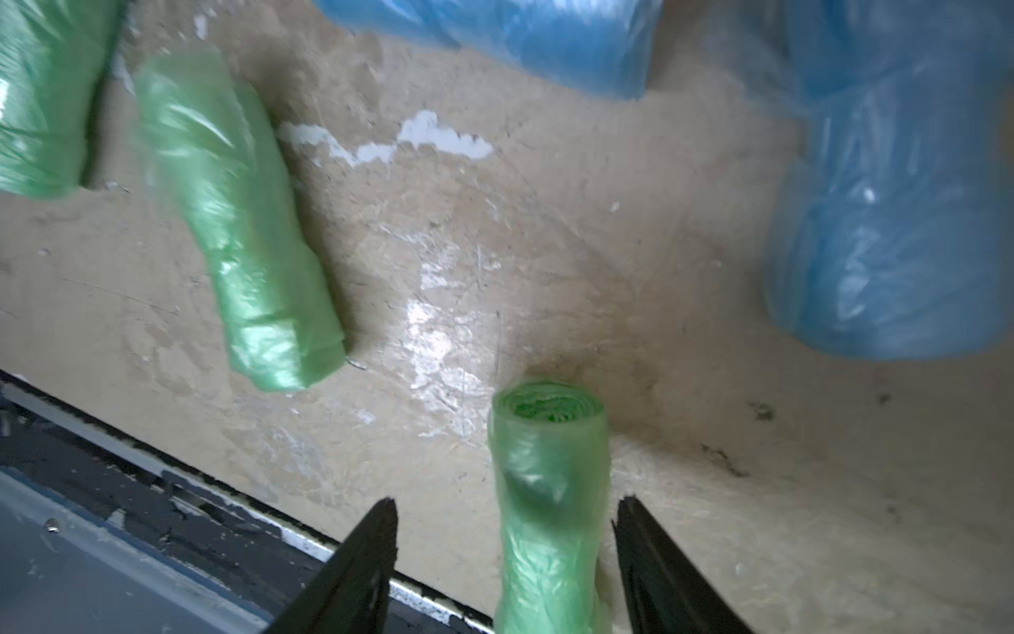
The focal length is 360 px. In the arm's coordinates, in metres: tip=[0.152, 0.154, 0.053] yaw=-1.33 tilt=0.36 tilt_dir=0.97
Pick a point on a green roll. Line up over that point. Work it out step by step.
Green roll: at (547, 466)
Spot straight below the gripper: (518, 484)
Error right in the picture: about 0.009 m
Error up in the picture: about 0.007 m
Picture right, in the arm's axes = (cos(yaw), sin(yaw)) = (cos(-1.33), sin(-1.33)) = (0.238, -0.971)
Picture up, in the arm's axes = (-sin(yaw), cos(yaw)) = (0.971, 0.238)
Move = error right * picture right + error up * picture up = 0.009 * (0.238, -0.971) + 0.007 * (0.971, 0.238) = (0.009, -0.007) m
New position = tip + move = (0.152, 0.154) + (0.009, -0.007) = (0.161, 0.147) m
Length of the move = sqrt(0.009^2 + (-0.007)^2) = 0.011 m
Lined up already (within 0.02 m)? 0.011 < 0.02, so yes
